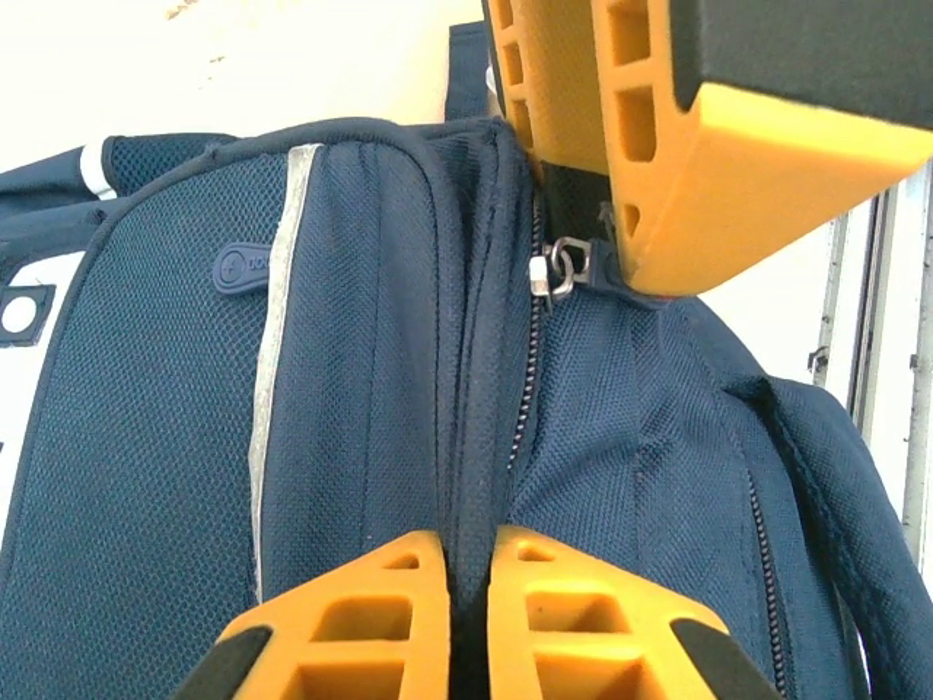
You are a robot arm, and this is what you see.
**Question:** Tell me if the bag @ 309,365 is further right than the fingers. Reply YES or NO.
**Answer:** NO

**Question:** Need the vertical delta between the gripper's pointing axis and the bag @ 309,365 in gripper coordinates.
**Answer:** 15 millimetres up

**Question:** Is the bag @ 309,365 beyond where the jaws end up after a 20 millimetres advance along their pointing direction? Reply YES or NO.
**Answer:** YES

